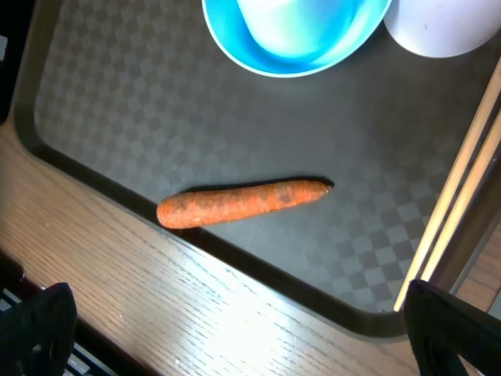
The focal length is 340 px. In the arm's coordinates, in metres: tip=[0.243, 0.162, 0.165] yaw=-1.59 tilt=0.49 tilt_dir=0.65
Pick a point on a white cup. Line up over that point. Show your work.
White cup: at (295, 26)
Where the gripper would land: (305, 222)
Gap right in the picture ≈ 0.000 m
Gap up in the picture ≈ 0.123 m
Picture right, in the arm's axes = (cos(yaw), sin(yaw)) = (cos(-1.59), sin(-1.59)) = (-0.019, -1.000)
Picture up, in the arm's axes = (-sin(yaw), cos(yaw)) = (1.000, -0.019)
Move = gap right · picture right + gap up · picture up = 0.000 · (-0.019, -1.000) + 0.123 · (1.000, -0.019) = (0.123, -0.002) m
New position = tip + move = (0.243, 0.162) + (0.123, -0.002) = (0.366, 0.160) m
Length of the move = √(0.123² + (-0.002)²) = 0.123 m
Lined up already (within 0.02 m)? 0.123 ≥ 0.02, so no
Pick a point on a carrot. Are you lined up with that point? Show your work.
Carrot: at (194, 209)
Where the gripper would land: (305, 222)
Gap right in the picture ≈ -0.079 m
Gap up in the picture ≈ 0.009 m
Picture right, in the arm's axes = (cos(yaw), sin(yaw)) = (cos(-1.59), sin(-1.59)) = (-0.019, -1.000)
Picture up, in the arm's axes = (-sin(yaw), cos(yaw)) = (1.000, -0.019)
Move = gap right · picture right + gap up · picture up = -0.079 · (-0.019, -1.000) + 0.009 · (1.000, -0.019) = (0.011, 0.079) m
New position = tip + move = (0.243, 0.162) + (0.011, 0.079) = (0.254, 0.241) m
Length of the move = √(0.011² + 0.079²) = 0.080 m
Lined up (within 0.02 m)? 0.080 ≥ 0.02, so no
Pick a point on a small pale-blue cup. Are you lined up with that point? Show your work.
Small pale-blue cup: at (275, 57)
Where the gripper would land: (305, 222)
Gap right in the picture ≈ -0.019 m
Gap up in the picture ≈ 0.118 m
Picture right, in the arm's axes = (cos(yaw), sin(yaw)) = (cos(-1.59), sin(-1.59)) = (-0.019, -1.000)
Picture up, in the arm's axes = (-sin(yaw), cos(yaw)) = (1.000, -0.019)
Move = gap right · picture right + gap up · picture up = -0.019 · (-0.019, -1.000) + 0.118 · (1.000, -0.019) = (0.118, 0.017) m
New position = tip + move = (0.243, 0.162) + (0.118, 0.017) = (0.361, 0.179) m
Length of the move = √(0.118² + 0.017²) = 0.119 m
Lined up (within 0.02 m)? 0.119 ≥ 0.02, so no
